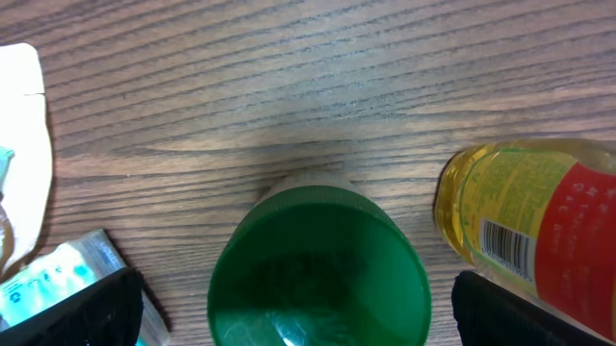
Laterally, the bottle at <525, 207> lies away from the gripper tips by 74 mm right.
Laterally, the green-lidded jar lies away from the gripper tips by 4 mm right.
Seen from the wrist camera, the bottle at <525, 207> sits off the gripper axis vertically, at 17 mm up.
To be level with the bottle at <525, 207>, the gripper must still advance 19 mm.
